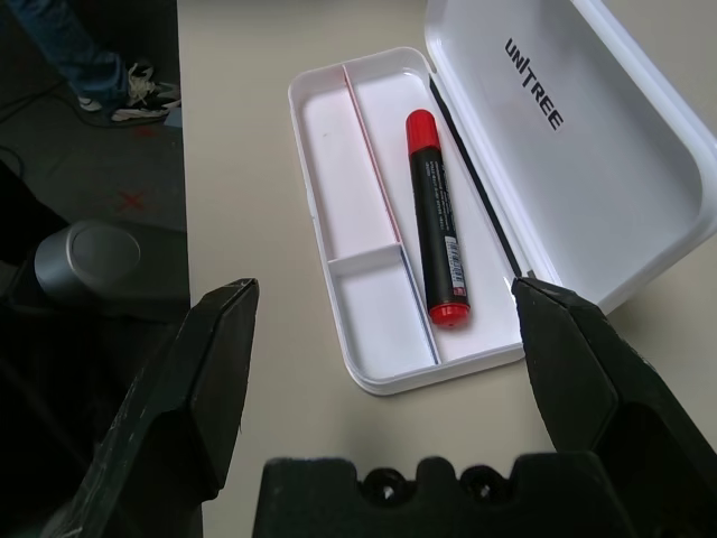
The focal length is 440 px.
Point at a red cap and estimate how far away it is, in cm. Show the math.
Position in the image: (421, 131)
Edge pixels: (407, 133), (436, 127)
Size in pixels = √((436 − 407)² + (133 − 127)²) = 30 px
Real size ≈ 1.6 cm
Depth = focal length × real size / size in pixels = 440 × 1.6 / 30 = 23.5 cm
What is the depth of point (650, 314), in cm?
19.2
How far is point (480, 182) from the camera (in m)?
0.226
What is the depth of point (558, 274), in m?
0.181
